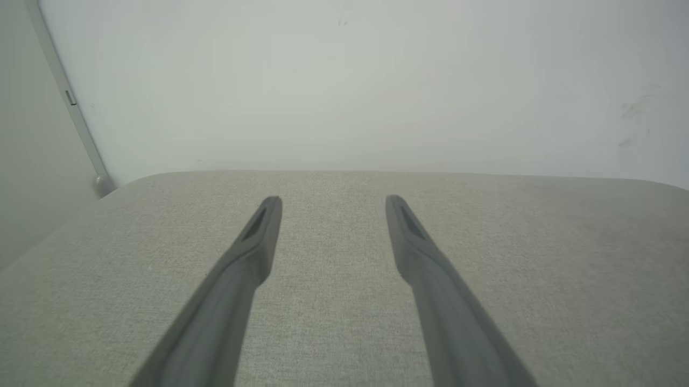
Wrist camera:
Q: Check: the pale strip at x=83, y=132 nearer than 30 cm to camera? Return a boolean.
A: false
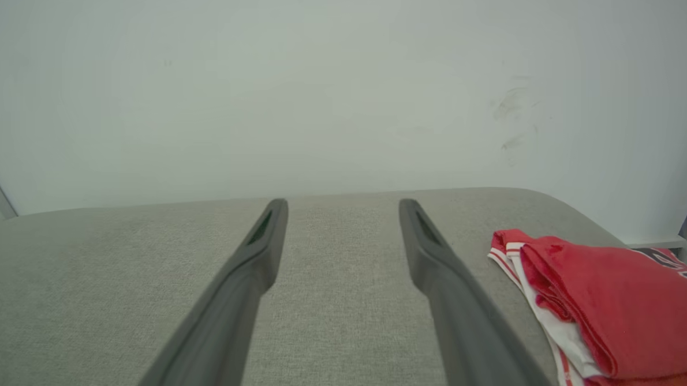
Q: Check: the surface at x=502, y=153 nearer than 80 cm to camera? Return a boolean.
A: true
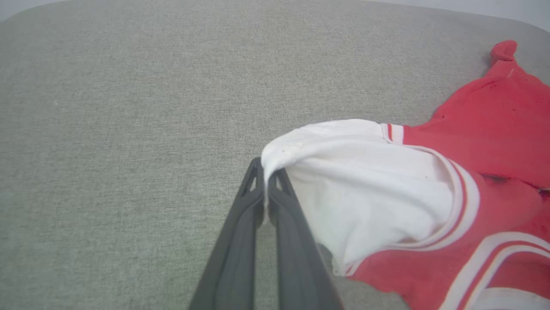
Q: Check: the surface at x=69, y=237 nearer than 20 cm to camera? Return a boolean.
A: true
